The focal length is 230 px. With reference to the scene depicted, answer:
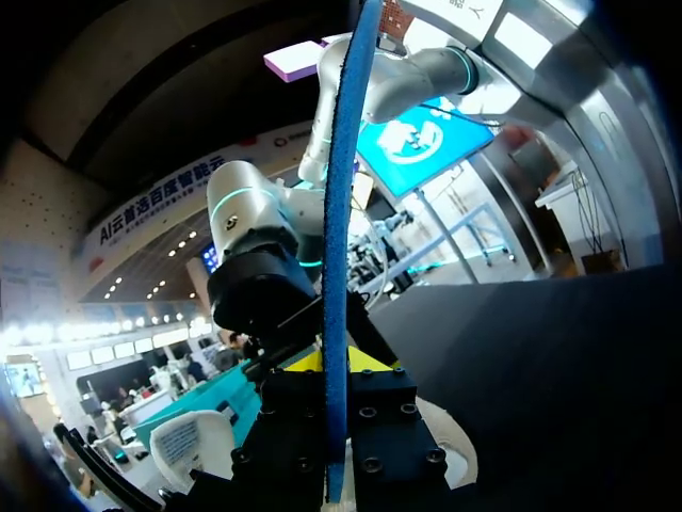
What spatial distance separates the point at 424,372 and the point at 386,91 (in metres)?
0.433

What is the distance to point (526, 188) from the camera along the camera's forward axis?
126.6 cm

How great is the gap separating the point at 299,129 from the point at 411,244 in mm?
4506

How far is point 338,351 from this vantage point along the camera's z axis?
67mm

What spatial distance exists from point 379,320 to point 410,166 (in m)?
1.101

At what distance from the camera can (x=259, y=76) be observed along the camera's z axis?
340.2 cm

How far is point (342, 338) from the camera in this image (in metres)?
0.068

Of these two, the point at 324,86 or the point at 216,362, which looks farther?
the point at 216,362

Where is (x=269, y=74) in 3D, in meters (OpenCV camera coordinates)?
(-1.526, -4.055, 3.456)

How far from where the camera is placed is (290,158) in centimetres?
543.8

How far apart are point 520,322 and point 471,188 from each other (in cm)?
322.7

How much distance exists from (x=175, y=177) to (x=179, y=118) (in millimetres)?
2172

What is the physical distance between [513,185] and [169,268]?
771.5 centimetres

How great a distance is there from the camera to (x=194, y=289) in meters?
5.595

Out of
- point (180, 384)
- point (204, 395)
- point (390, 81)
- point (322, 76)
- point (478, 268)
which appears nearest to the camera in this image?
point (390, 81)

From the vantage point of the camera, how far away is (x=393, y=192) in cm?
140.7

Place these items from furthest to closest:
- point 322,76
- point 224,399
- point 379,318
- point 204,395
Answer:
point 379,318 → point 224,399 → point 204,395 → point 322,76

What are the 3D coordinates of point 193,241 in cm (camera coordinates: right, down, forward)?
(-431.8, -58.2, 565.7)

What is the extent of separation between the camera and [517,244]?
1502 mm

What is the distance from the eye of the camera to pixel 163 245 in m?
5.276

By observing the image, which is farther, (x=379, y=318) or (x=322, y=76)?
(x=379, y=318)

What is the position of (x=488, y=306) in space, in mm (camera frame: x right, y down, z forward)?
(267, 81, 335)

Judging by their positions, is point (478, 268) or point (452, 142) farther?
point (478, 268)
